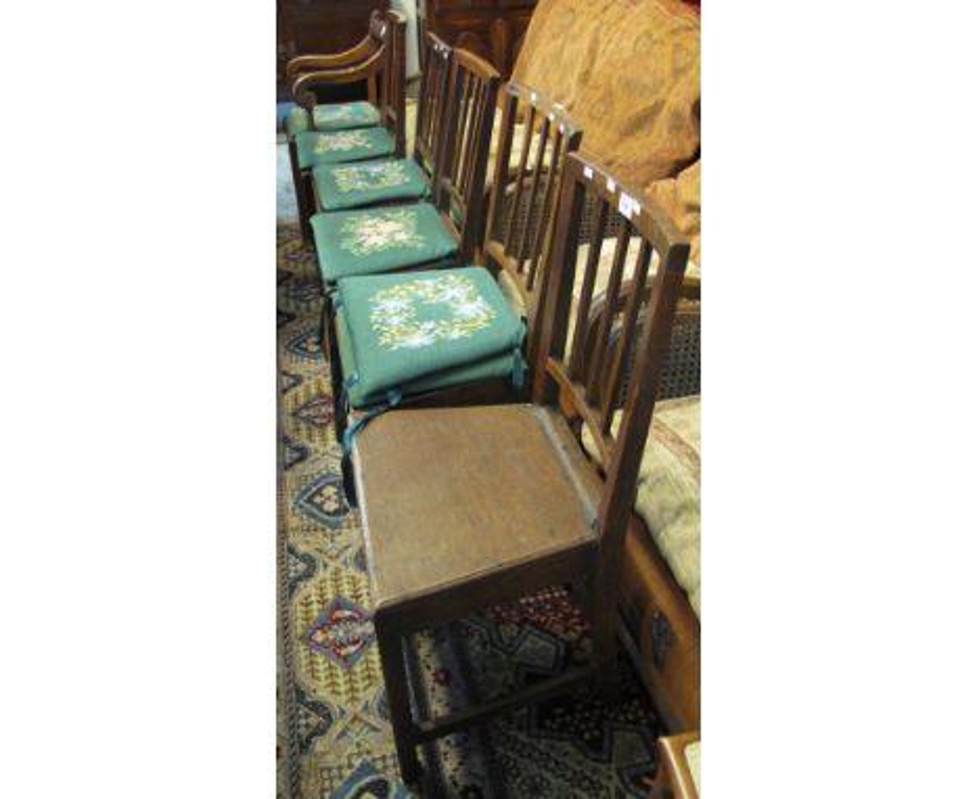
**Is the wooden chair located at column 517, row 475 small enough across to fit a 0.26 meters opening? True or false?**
False

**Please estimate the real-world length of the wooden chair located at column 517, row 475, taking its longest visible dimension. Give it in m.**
Approximately 1.05 meters

